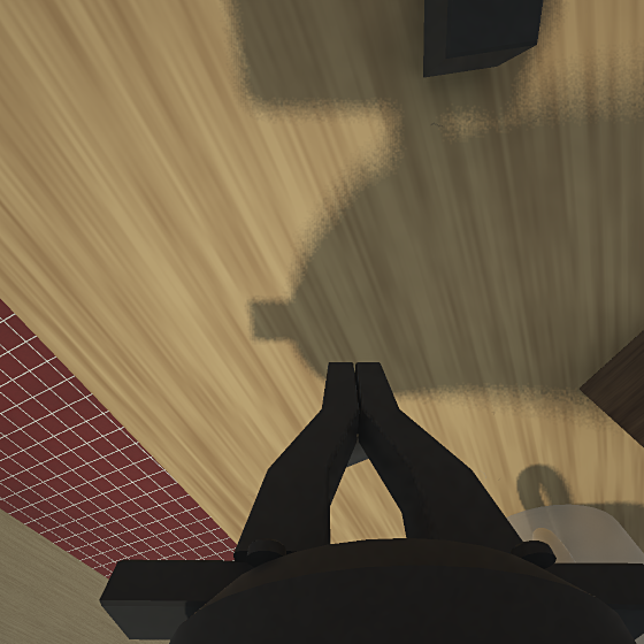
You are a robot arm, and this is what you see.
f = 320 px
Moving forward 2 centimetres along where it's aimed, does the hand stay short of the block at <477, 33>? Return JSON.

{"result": false}

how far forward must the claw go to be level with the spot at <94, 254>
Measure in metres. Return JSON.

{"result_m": 0.026}

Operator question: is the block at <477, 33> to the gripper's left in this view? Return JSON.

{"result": false}

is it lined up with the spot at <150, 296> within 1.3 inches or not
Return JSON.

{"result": false}

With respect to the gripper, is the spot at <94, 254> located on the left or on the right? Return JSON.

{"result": "left"}

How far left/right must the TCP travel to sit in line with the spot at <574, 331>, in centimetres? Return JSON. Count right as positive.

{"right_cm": 8.5}

